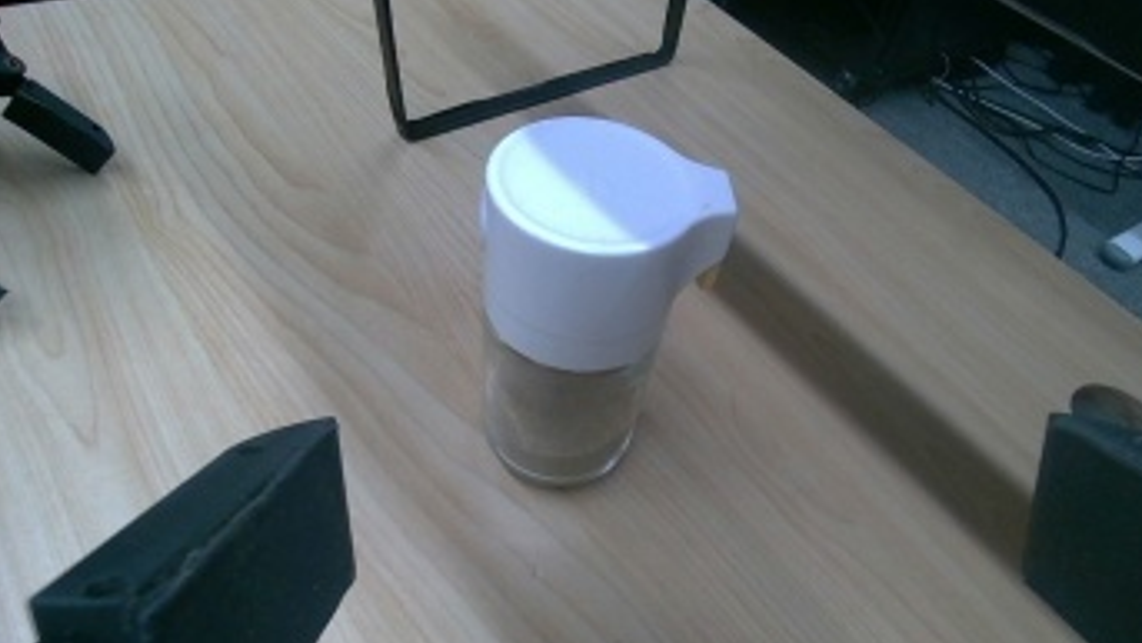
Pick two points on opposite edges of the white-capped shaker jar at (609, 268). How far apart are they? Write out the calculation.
Actual size: about 13.5 cm
Edges: (609, 121), (609, 471)
Size in the image = 471 - 121 = 350 px
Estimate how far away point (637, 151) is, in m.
0.230
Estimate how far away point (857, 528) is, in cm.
31.4
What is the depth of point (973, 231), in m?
0.452
